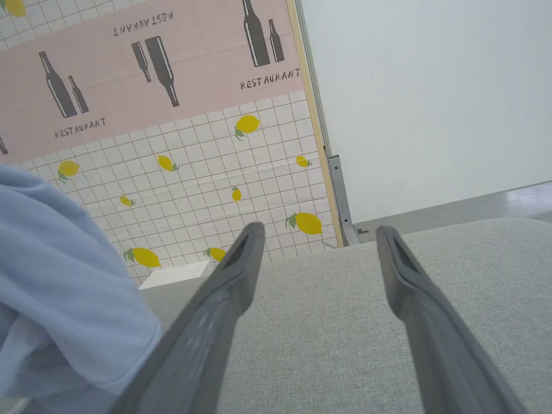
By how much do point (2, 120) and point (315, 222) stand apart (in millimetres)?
1015

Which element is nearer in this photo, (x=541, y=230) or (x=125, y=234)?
(x=541, y=230)

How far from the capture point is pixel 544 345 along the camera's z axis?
211 millimetres

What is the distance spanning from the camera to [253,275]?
0.288ft

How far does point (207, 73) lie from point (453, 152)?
86.8 cm

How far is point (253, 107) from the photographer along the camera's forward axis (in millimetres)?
827

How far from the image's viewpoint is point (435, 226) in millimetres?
1065

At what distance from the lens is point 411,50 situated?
2.814ft

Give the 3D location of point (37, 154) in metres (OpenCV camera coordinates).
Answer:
(-0.746, -0.166, 0.946)

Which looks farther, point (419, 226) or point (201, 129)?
point (419, 226)

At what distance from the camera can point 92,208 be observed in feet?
3.262

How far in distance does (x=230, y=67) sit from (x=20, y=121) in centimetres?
67.0

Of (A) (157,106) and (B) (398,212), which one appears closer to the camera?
(A) (157,106)

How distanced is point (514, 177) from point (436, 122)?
1.289 ft

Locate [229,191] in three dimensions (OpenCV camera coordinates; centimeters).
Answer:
(-14.6, -4.9, 92.6)

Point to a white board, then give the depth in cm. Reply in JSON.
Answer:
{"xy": [459, 98], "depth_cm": 89.0}

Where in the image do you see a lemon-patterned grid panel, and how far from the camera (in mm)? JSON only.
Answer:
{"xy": [188, 189], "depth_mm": 938}

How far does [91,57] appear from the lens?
82.6 centimetres

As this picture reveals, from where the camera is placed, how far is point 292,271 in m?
0.418

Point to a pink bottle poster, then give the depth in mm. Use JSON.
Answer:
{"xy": [114, 75], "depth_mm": 838}
